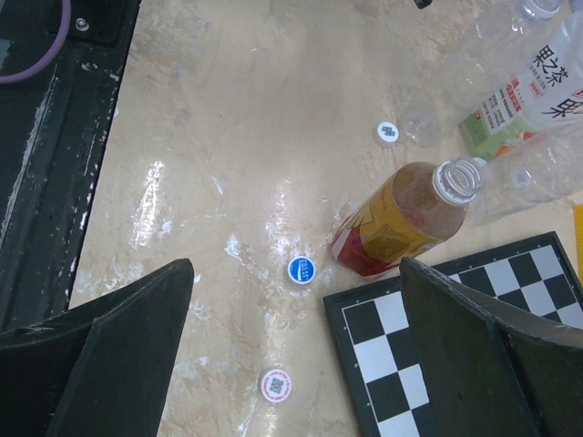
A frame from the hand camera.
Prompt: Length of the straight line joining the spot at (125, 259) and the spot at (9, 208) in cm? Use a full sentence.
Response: Measured in 3D, the distance from the spot at (125, 259) to the spot at (9, 208) is 11.2 cm.

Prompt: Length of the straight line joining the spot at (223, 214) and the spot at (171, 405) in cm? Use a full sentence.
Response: Measured in 3D, the distance from the spot at (223, 214) to the spot at (171, 405) is 18.4 cm.

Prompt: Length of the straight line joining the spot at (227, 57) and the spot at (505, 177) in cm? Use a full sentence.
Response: Measured in 3D, the distance from the spot at (227, 57) to the spot at (505, 177) is 34.3 cm.

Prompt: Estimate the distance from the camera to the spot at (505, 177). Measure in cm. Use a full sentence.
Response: The camera's distance to the spot at (505, 177) comes out to 35.3 cm.

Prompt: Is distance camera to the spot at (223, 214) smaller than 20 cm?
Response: no

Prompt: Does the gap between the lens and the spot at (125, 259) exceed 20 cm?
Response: yes

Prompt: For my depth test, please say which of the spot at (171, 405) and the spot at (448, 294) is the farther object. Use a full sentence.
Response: In this photo, of the spot at (171, 405) and the spot at (448, 294), the more distant one is the spot at (171, 405).

